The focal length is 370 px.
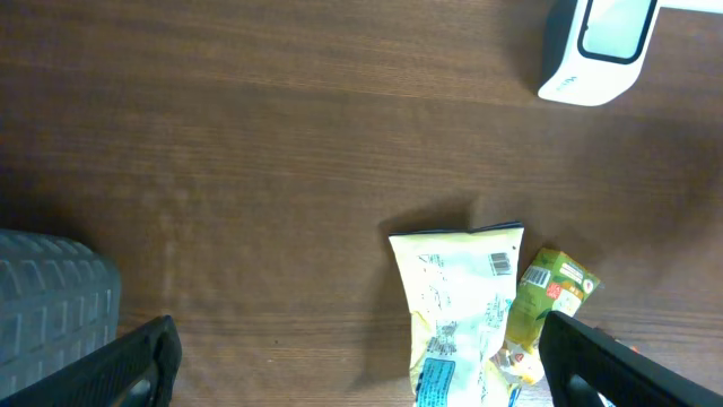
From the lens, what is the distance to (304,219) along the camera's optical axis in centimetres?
39.7

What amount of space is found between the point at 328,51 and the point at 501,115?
21.6 cm

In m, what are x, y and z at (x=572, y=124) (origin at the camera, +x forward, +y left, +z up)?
(0.444, -0.255, 0.097)

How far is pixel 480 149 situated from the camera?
427 mm

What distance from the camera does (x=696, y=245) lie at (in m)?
0.448

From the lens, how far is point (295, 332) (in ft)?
1.265

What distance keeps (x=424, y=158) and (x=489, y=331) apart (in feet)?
0.636

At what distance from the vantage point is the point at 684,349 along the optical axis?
1.423 ft

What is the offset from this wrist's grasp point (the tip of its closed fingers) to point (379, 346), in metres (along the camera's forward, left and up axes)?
(0.299, -0.018, -0.119)

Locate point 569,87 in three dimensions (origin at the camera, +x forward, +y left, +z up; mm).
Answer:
(410, -233, 132)

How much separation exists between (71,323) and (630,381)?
0.351 m

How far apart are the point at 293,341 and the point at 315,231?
0.118m

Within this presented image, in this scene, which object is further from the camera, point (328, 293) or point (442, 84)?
point (442, 84)

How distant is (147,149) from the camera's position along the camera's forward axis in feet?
1.264

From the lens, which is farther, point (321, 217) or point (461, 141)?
point (461, 141)

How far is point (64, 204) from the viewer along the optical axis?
1.217 feet

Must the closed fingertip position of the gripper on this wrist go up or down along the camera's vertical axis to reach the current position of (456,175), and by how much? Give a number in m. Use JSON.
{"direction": "up", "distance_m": 0.067}

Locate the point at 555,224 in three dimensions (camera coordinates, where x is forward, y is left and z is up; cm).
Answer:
(43.0, -22.6, -2.3)

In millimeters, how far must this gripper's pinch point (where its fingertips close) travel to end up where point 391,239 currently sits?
297

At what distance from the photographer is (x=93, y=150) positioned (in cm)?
37.9

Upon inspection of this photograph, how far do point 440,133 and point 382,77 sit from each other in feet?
0.305

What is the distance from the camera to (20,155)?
0.370 metres

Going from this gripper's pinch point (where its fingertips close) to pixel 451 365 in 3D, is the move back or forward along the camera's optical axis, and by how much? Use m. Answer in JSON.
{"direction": "forward", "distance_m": 0.248}

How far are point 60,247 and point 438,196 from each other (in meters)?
0.363
